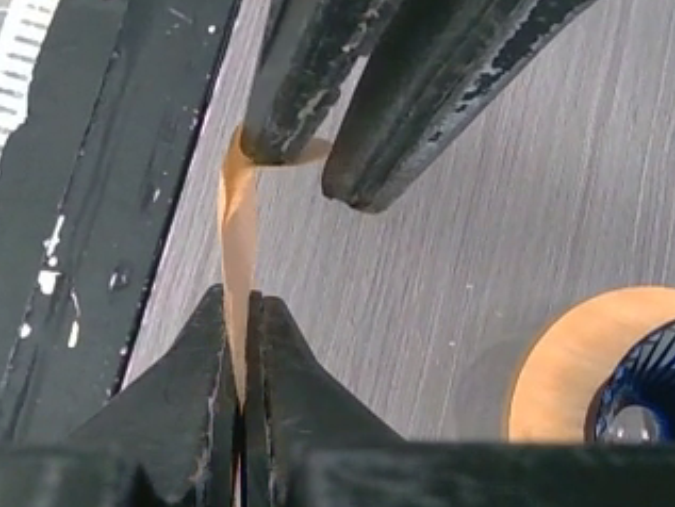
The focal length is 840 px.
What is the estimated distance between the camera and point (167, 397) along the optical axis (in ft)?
0.31

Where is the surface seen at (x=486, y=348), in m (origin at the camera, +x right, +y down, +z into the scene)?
(0.084, 0.053, 0.488)

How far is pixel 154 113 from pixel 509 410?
266 mm

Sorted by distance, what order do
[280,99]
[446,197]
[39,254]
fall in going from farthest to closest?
[446,197] → [39,254] → [280,99]

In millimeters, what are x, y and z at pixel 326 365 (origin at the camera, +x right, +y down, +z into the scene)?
(-7, 63, 477)

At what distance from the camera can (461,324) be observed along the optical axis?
48.8 centimetres

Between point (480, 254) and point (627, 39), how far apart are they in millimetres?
164

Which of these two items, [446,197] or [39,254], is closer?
[39,254]

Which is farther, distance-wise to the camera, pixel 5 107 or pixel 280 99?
pixel 5 107

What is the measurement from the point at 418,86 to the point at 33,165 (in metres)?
0.41

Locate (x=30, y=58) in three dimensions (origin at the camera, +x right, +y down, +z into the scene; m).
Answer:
(-0.182, -0.115, 0.474)

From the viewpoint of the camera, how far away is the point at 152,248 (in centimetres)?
47.2

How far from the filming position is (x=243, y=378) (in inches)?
4.03

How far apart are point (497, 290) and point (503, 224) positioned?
39 millimetres

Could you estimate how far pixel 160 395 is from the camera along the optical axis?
0.10m

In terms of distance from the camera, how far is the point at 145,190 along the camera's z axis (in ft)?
1.56

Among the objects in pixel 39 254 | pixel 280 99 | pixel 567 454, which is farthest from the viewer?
pixel 39 254

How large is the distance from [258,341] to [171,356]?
0.042 ft

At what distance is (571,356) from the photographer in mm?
338

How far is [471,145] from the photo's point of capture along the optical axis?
0.50 m

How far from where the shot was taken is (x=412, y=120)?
0.11 meters

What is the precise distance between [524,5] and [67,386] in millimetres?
413

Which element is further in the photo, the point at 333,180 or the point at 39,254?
the point at 39,254
